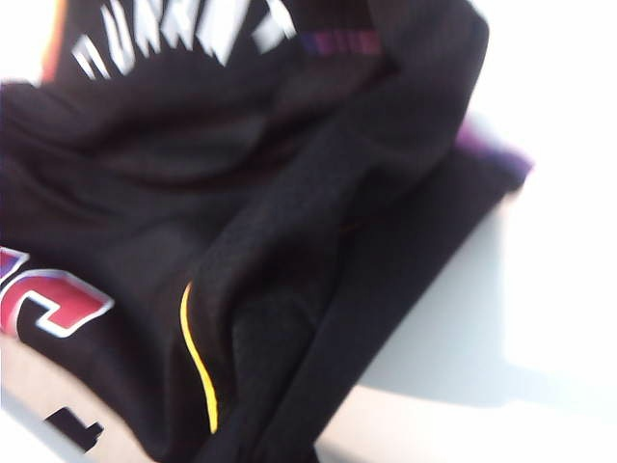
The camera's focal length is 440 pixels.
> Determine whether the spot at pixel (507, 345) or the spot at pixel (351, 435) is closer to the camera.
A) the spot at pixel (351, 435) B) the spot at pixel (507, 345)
B
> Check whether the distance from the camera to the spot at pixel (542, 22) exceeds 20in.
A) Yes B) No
B
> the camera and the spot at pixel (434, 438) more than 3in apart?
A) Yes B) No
A
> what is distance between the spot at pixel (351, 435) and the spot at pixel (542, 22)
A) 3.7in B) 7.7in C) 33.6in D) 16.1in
B
